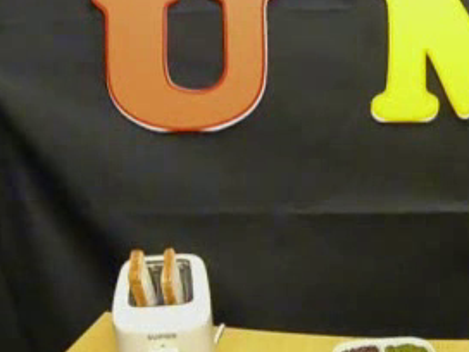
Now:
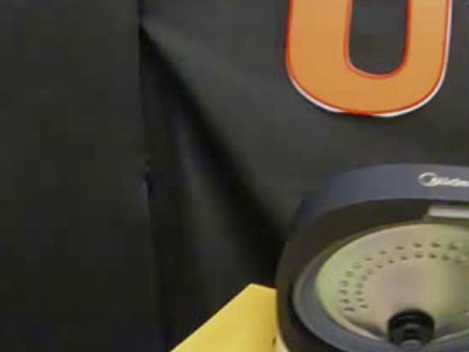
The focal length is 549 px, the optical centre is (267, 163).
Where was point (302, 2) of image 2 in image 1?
[117, 24]
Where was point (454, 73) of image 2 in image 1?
[275, 79]
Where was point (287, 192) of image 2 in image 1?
[124, 217]
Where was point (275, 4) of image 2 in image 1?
[91, 29]
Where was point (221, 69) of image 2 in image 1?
[44, 100]
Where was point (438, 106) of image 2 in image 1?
[264, 113]
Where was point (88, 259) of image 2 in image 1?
out of view
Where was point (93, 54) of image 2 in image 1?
out of view
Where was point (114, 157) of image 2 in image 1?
out of view
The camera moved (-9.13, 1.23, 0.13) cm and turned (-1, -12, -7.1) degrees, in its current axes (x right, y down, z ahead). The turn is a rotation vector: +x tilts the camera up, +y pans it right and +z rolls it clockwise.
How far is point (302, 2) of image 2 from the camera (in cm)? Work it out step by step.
In image 1: (117, 24)
Lens distortion: too large to triangulate
Depth ~ 88.3 cm
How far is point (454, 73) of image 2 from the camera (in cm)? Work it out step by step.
In image 1: (275, 79)
Lens distortion: too large to triangulate
Depth ~ 82.2 cm
